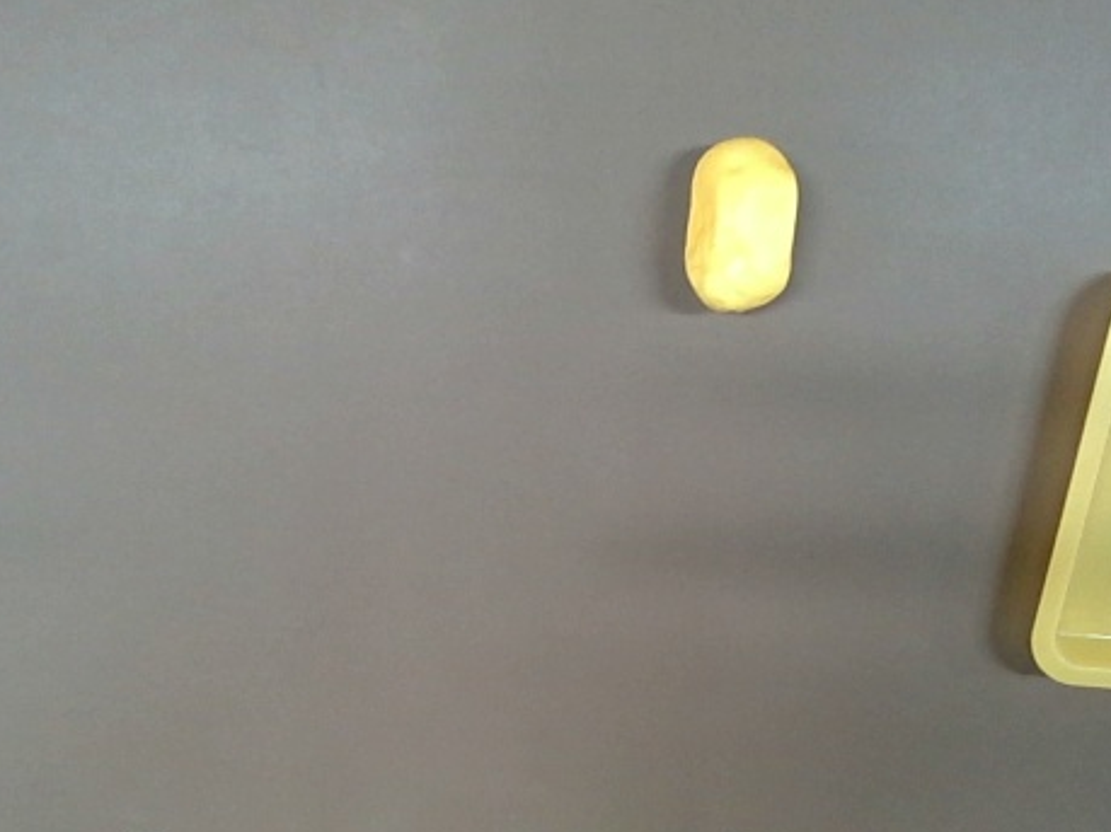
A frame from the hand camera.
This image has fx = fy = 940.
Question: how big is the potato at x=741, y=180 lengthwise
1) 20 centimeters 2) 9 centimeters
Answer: 2

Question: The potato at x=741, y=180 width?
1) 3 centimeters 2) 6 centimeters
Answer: 2

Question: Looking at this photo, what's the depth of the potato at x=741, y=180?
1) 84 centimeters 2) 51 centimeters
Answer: 2

